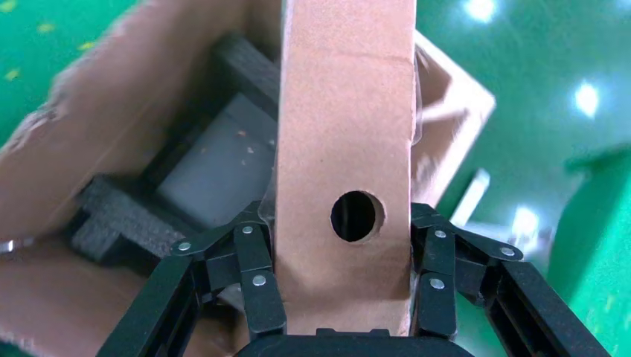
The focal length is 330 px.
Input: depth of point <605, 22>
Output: 0.691m.
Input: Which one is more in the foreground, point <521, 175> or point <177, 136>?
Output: Point <177, 136>.
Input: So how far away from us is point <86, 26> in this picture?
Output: 0.466m.
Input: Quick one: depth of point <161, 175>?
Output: 0.511m.
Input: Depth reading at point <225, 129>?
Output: 0.528m.
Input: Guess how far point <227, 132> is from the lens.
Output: 0.529m.
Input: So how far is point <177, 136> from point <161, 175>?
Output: 0.067m.
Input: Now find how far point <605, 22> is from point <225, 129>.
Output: 0.825m.
